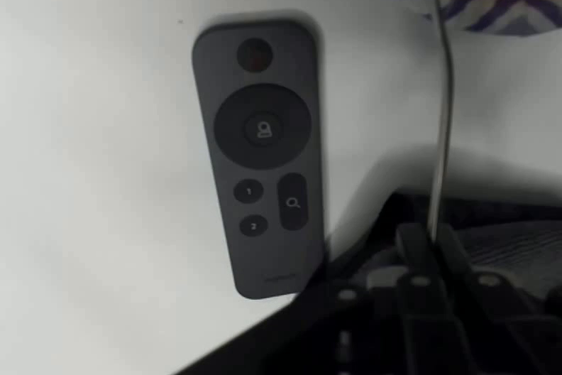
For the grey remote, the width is 46 mm.
